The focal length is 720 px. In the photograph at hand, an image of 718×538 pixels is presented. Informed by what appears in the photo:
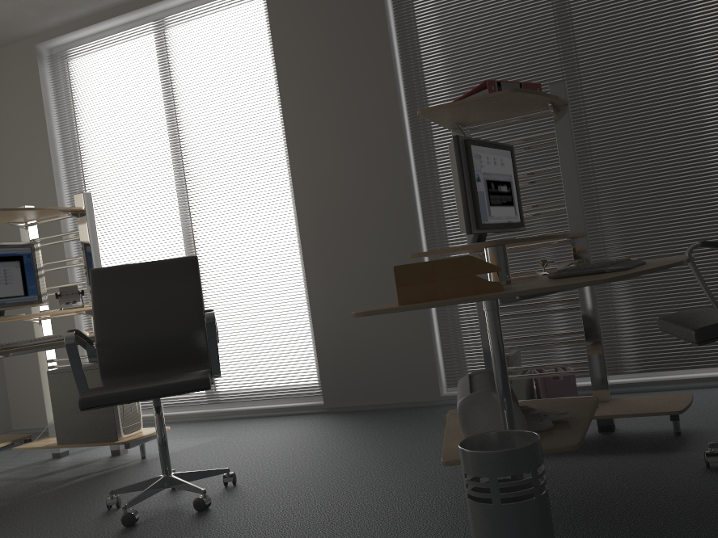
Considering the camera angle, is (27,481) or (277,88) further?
(277,88)

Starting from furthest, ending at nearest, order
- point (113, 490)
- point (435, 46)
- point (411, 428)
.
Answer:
point (435, 46)
point (411, 428)
point (113, 490)

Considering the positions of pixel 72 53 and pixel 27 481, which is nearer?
pixel 27 481

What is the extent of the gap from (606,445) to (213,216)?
3.11m

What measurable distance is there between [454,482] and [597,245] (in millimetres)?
1859

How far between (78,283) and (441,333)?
2205mm

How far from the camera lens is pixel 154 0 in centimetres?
505

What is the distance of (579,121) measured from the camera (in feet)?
13.1

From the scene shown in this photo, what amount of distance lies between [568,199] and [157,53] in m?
3.34

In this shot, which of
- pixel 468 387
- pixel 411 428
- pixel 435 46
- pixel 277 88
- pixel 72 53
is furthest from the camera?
pixel 72 53

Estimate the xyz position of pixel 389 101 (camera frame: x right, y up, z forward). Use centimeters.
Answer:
(19, 102, 439)

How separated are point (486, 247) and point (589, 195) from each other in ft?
5.74

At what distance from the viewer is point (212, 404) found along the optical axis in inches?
200

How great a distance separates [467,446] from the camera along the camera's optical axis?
1877 mm

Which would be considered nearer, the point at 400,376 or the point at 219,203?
the point at 400,376

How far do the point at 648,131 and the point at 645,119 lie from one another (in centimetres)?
6

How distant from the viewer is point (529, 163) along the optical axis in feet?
13.5

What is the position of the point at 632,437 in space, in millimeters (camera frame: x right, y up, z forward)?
(1156, -712, 2987)

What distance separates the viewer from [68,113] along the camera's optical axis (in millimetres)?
5523

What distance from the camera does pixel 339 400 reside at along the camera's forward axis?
15.1 feet

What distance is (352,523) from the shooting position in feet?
8.04

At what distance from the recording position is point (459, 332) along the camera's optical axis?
434 cm

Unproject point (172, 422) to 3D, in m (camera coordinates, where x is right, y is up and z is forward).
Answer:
(-1.32, -1.09, 5.12)
